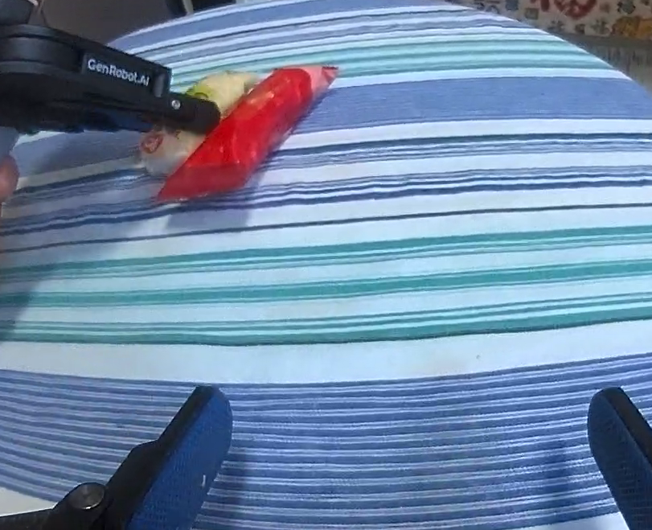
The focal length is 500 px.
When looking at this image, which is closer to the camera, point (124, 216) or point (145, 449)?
point (145, 449)

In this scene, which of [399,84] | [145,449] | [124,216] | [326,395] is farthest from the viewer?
[399,84]

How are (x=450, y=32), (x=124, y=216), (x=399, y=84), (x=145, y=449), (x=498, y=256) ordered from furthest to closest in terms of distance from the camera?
(x=450, y=32) > (x=399, y=84) > (x=124, y=216) > (x=498, y=256) > (x=145, y=449)

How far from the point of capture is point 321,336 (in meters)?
0.17

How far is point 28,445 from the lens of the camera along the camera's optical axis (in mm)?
157

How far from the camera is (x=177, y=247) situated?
0.21m

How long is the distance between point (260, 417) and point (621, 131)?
8.81 inches

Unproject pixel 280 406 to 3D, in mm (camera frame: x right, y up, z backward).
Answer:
(-15, -44, -152)

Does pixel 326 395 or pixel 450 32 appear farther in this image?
pixel 450 32

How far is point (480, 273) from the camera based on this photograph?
0.17 m

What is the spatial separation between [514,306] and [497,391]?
0.113 feet

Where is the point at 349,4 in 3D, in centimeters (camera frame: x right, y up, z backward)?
(1.4, 23.8, -41.0)

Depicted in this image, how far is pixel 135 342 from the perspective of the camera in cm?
18.0

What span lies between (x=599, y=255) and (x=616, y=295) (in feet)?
0.07

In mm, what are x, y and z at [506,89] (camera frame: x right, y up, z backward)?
(103, 103, -262)

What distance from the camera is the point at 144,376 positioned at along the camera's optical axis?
0.17m

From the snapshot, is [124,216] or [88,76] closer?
[88,76]

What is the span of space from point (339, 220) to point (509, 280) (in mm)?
74

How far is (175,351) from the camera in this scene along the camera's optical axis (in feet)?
0.57

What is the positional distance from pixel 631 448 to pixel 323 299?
11.8 cm

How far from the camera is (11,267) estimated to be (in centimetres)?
22.9

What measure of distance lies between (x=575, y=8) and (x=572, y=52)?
1.867 feet

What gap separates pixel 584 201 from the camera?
0.625ft
